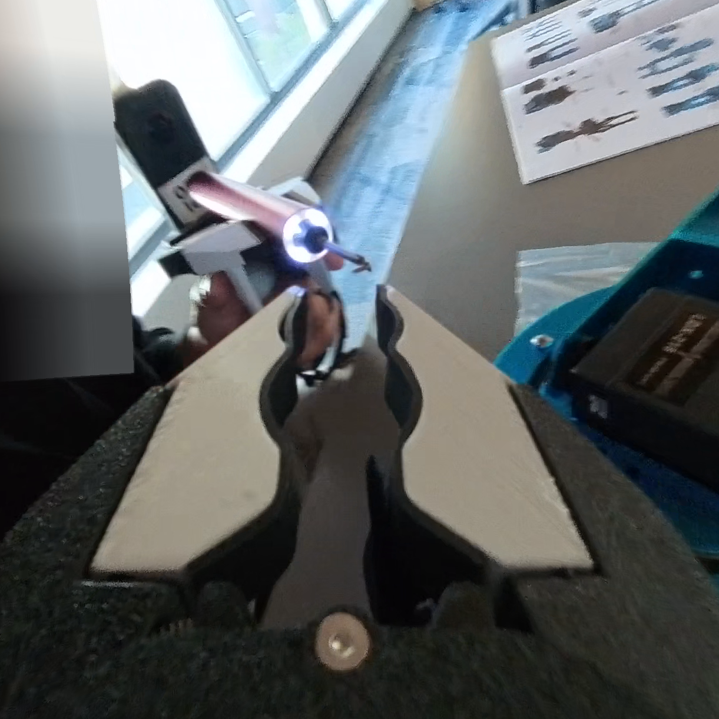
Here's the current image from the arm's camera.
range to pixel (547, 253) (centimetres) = 29.1
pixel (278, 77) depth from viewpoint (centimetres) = 286.1
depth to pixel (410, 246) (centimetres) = 39.8
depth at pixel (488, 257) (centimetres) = 34.7
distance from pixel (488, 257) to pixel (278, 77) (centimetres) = 309.0
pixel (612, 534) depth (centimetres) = 6.9
